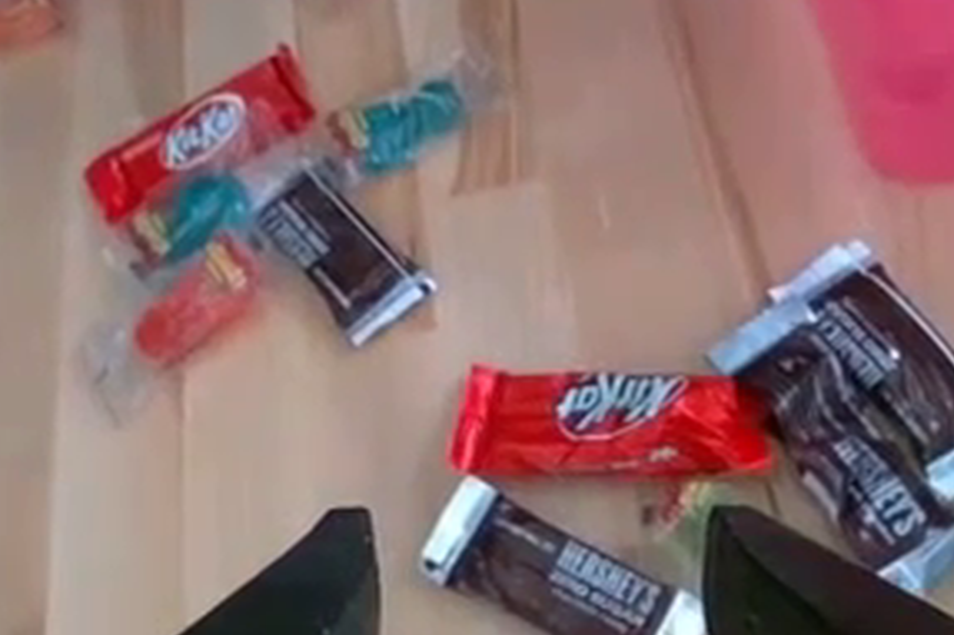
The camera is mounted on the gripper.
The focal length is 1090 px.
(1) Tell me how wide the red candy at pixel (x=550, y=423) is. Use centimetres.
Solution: 2.8 centimetres
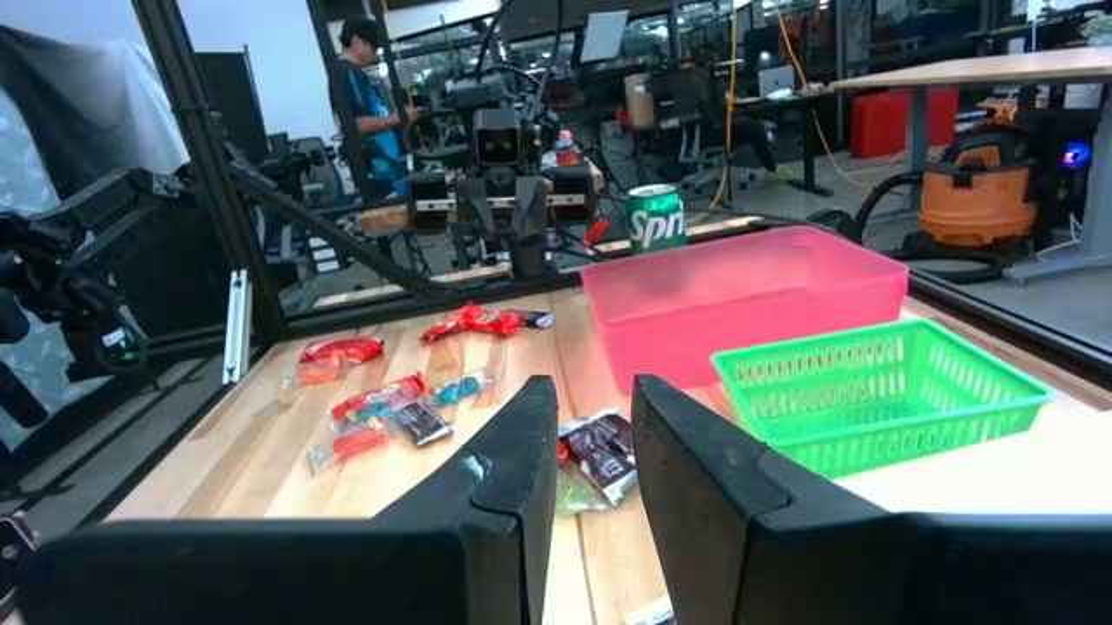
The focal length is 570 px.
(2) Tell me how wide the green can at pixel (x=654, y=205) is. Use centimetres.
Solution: 6.1 centimetres
